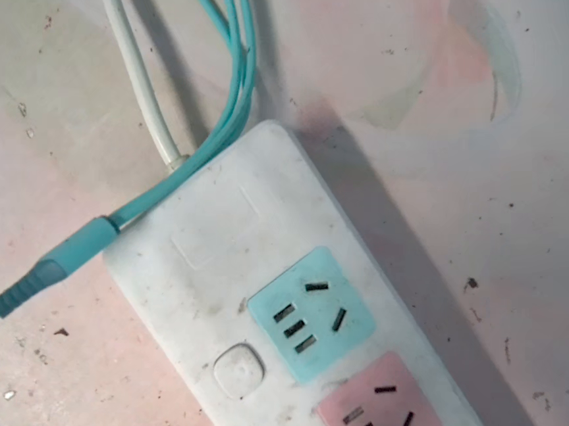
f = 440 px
Prompt: the surface at (285, 200) further from lens than the surface at (469, 206)
Response: No.

Prompt: Estimate how far from the lens the surface at (268, 332) is. I need it in m.
Response: Around 0.149 m.

Prompt: Let me know the depth of the surface at (343, 193). I need it in m.
Response: Depth: 0.186 m.

Prompt: What's the distance to the surface at (180, 189) from the camera position (m)?
Response: 0.154 m, roughly.

Prompt: What's the length of the vector from the surface at (469, 206) to the surface at (285, 200) (m)?
Response: I'd say 0.083 m.

Prompt: What distance separates the surface at (261, 207) from the camera (m)?
Response: It's 0.153 m away.

